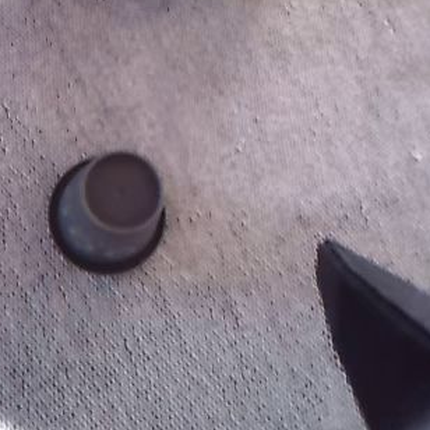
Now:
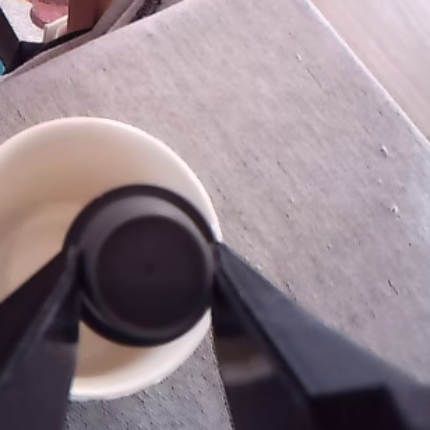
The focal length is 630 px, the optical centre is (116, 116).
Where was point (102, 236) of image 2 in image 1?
moved
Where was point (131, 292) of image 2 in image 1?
moved
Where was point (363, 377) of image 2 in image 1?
on the gripper
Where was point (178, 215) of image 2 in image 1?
moved
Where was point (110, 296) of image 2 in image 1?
moved
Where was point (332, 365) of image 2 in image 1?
on the gripper
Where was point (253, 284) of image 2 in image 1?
on the gripper
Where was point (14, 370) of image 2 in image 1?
on the gripper
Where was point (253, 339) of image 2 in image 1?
on the gripper
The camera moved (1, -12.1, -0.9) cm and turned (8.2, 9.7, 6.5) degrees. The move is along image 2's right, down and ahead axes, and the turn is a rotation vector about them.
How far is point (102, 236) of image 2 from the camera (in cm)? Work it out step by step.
Match in image 1: it moved, so can't triangulate
Depth ≈ 11.4 cm
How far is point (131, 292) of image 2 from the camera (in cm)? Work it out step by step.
Match in image 1: it moved, so can't triangulate
Depth ≈ 11.2 cm
